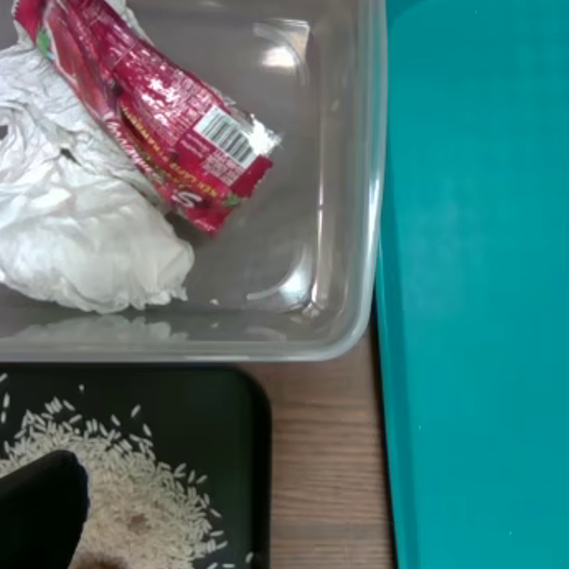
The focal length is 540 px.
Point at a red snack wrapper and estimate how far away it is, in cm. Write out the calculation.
Position in the image: (200, 147)
Opposite edges: (107, 131), (166, 56)
Apparent size = √((166 − 107)² + (131 − 56)²) = 95 px
True size ≈ 4.4 cm
Depth = focal length × true size / apparent size = 540 × 4.4 / 95 = 25.0 cm
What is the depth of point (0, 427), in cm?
27.6
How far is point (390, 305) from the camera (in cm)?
30.1
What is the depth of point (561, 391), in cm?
31.7
